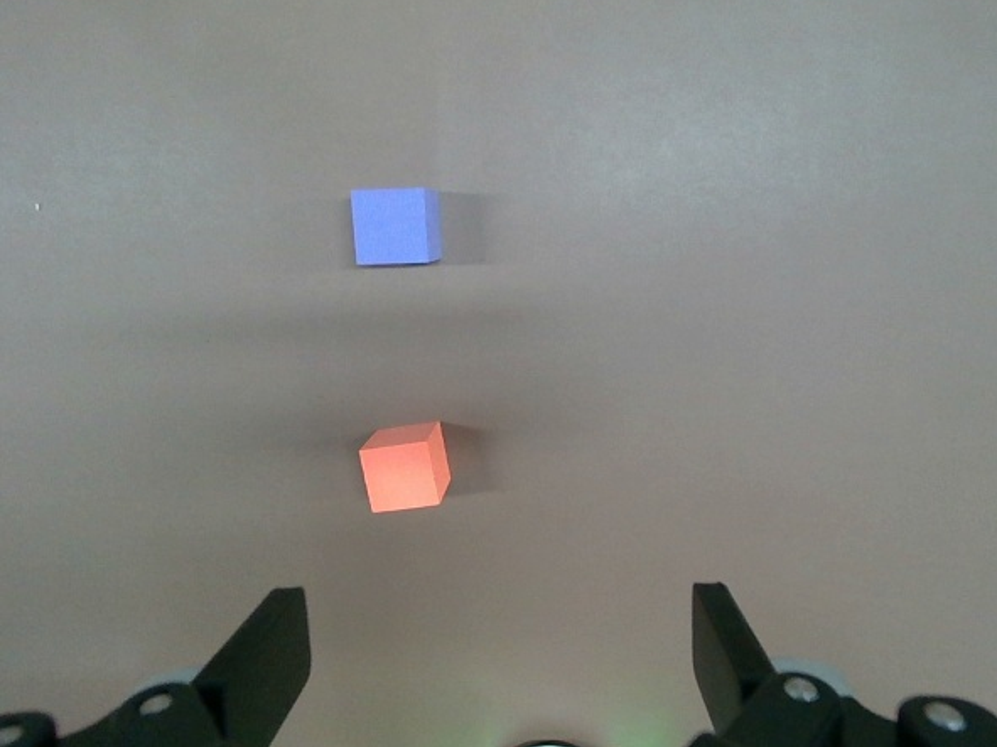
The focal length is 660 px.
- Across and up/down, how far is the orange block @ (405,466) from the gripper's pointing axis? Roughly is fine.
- left 11 cm; down 8 cm
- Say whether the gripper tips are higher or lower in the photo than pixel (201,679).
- higher
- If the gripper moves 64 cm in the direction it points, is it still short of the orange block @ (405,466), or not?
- nope
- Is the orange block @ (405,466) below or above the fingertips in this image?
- above
